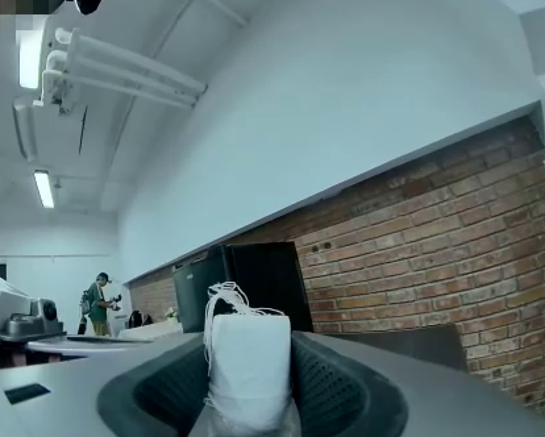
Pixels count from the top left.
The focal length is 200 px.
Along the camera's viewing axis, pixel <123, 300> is 326.6cm out.
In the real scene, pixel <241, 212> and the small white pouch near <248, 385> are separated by 114.8cm, point to point.
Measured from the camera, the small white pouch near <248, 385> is 7.5cm away.
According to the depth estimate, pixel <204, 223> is 145.2cm from the camera.
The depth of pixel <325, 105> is 89.1cm.
